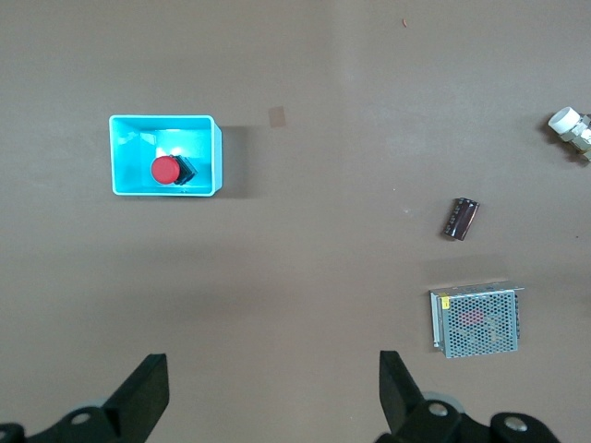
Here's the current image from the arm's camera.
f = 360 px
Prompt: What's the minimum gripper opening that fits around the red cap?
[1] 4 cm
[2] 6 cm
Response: 1

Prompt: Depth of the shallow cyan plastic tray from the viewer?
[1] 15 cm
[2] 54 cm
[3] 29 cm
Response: 2

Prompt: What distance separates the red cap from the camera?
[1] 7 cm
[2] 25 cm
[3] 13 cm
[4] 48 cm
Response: 4

